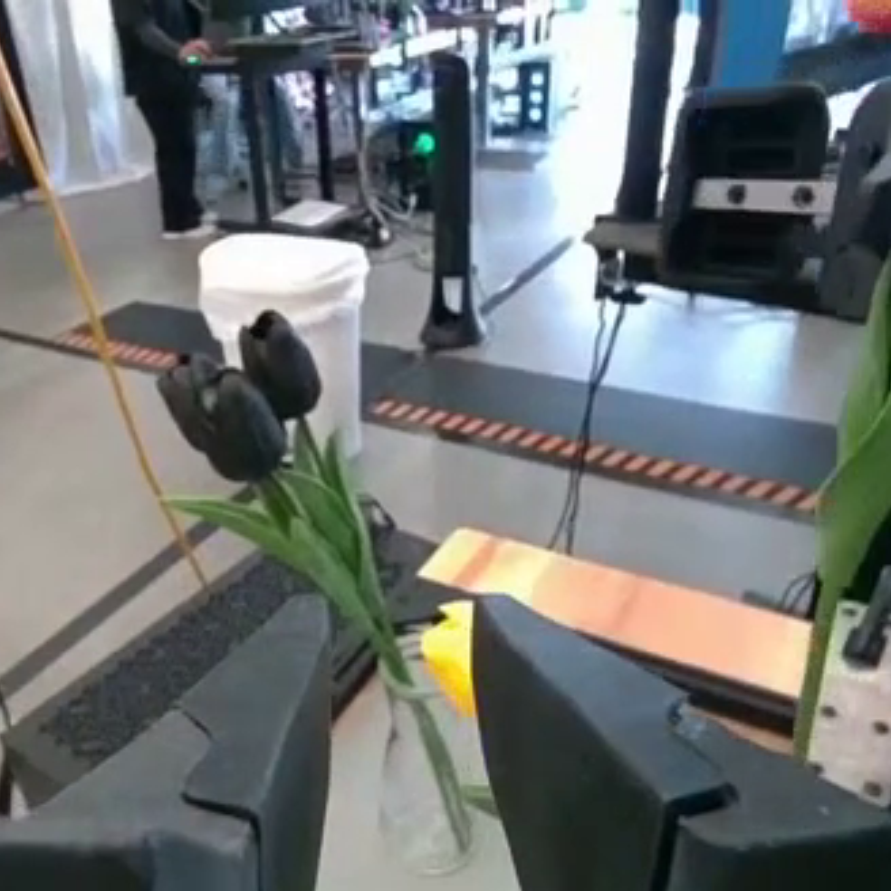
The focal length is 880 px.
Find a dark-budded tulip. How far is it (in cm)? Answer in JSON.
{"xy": [221, 411], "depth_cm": 34.1}
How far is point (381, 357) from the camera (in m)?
3.188
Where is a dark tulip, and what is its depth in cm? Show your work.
Position in the image: (281, 370)
Opposite edges: (250, 326), (312, 408)
Size in the image = sqrt((312 - 250)^2 + (408 - 326)^2) = 103 px
Actual size: about 4.3 cm
Depth = focal length * actual size / size in the image = 880 * 4.3 / 103 = 36.7 cm
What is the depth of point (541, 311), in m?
3.417
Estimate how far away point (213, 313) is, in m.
2.382
